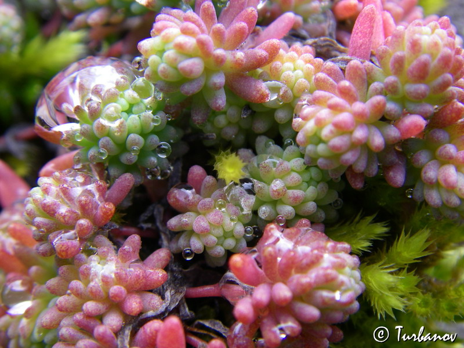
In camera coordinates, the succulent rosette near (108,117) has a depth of 5cm.
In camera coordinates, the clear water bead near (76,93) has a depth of 6cm.
